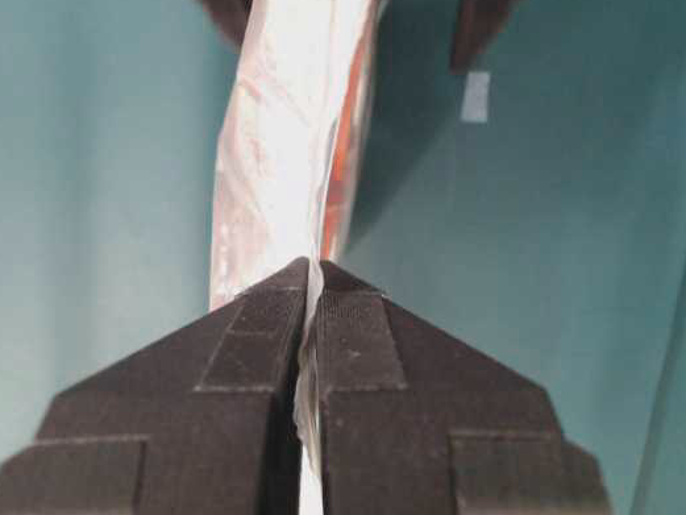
The z-distance from the camera to the spot at pixel column 129, row 470 is 3.1 inches.
The z-distance from the camera to the spot at pixel column 235, row 332 is 4.4 inches.
The z-distance from the camera to the spot at pixel column 623, row 494 is 14.3 inches.
The z-distance from the camera to the spot at pixel column 414, row 183 is 12.6 inches.
The z-distance from the camera to the spot at pixel column 662, row 354 is 13.4 inches.
The z-distance from the camera to the spot at pixel column 672, row 81 is 11.9 inches.
Straight-line distance, the spot at pixel column 414, row 183 to the spot at pixel column 235, row 332: 8.5 inches.
From the lens, the spot at pixel column 186, row 142 is about 12.6 inches away.
